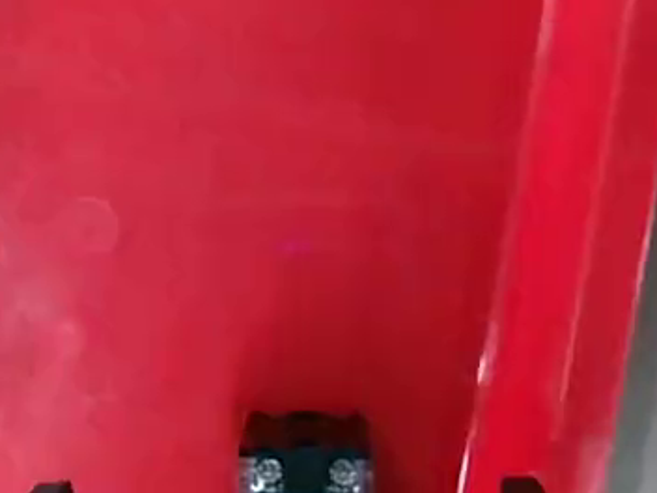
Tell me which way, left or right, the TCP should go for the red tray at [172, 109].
Left
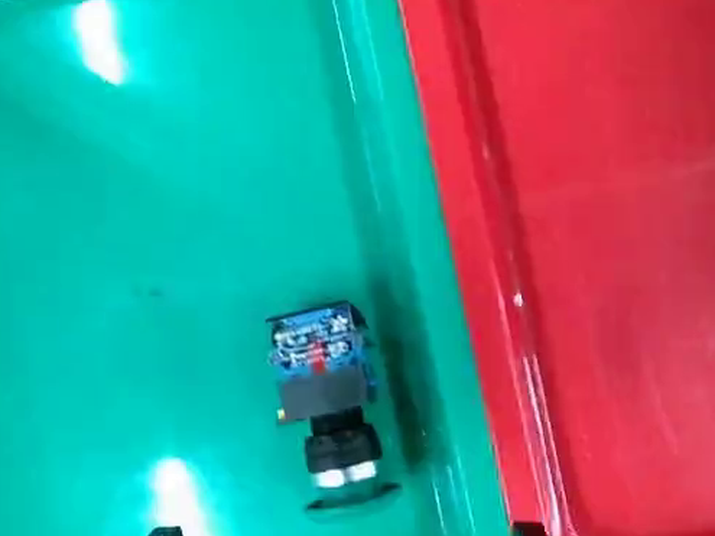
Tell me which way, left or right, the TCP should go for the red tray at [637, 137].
Right
